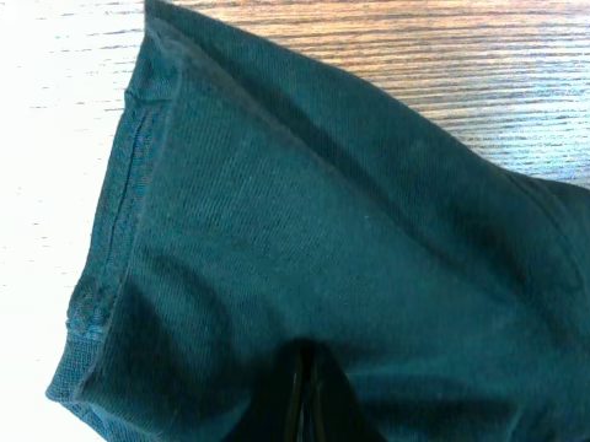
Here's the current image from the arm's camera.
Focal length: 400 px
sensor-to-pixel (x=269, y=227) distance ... 11.4 centimetres.
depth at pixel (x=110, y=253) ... 11.8 centimetres.
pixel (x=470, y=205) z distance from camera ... 12.0 centimetres.
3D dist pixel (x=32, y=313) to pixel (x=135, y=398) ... 4.1 centimetres.
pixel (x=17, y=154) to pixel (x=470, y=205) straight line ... 13.0 centimetres.
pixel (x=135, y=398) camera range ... 11.5 centimetres.
